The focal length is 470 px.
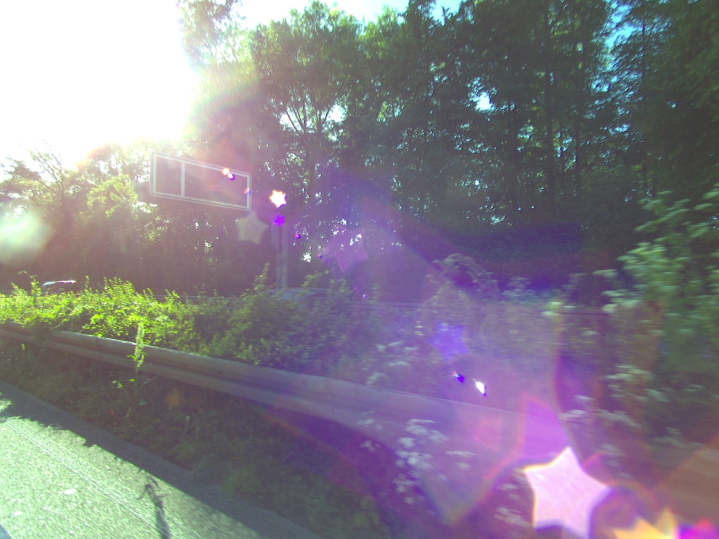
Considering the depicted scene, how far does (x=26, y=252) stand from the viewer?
57.8 metres

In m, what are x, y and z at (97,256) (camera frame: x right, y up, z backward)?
(-25.47, 1.25, -44.65)

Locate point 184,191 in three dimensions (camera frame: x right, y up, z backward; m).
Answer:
(-8.09, 3.50, -21.42)

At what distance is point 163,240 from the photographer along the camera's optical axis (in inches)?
1574

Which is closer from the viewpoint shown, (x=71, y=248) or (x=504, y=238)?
(x=504, y=238)

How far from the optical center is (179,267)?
36.2 metres

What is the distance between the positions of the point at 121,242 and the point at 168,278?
6517 millimetres

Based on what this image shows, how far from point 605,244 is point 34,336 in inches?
677

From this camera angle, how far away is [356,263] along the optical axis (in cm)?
2406

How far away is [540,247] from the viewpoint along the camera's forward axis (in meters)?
18.4

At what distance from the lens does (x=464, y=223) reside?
2160 centimetres

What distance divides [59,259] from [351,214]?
44.1m

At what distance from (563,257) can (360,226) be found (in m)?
9.47

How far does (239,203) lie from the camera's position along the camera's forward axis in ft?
78.6

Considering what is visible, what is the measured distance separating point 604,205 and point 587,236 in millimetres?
1255

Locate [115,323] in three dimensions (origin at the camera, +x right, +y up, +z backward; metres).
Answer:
(-3.26, -0.70, -6.14)

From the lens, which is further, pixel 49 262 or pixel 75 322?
pixel 49 262

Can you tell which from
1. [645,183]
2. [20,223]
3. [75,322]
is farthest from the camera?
[20,223]

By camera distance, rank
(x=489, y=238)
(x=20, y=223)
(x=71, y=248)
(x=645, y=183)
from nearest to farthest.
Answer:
(x=645, y=183), (x=489, y=238), (x=71, y=248), (x=20, y=223)

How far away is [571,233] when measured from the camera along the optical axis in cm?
1791

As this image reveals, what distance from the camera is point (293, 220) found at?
27624 mm

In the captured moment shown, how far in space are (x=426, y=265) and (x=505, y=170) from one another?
5960 millimetres

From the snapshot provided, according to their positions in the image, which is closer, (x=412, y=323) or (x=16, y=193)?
(x=412, y=323)
